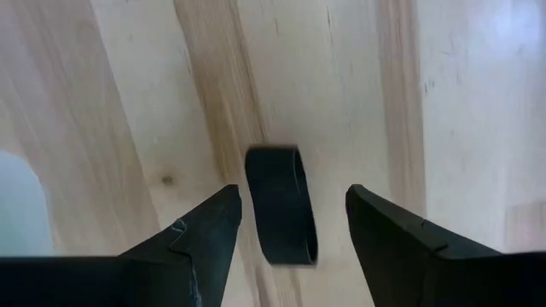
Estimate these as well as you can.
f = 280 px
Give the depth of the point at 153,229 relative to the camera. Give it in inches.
about 5.1 in
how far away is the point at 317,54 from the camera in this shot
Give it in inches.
about 4.7 in
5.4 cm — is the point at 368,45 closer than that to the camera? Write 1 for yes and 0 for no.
0
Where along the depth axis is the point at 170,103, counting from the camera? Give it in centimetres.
about 11.9 cm
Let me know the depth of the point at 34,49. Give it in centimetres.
about 10.9 cm
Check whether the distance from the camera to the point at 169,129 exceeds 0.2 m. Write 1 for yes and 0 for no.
0
